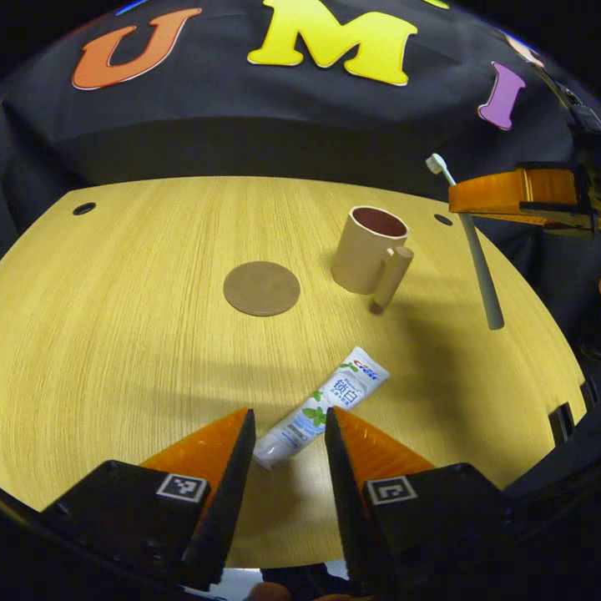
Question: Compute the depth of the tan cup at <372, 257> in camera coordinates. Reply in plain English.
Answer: The camera sees the tan cup at <372, 257> at a depth of 12.7 inches.

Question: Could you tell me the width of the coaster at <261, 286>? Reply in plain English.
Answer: The width of the coaster at <261, 286> is 3.9 inches.

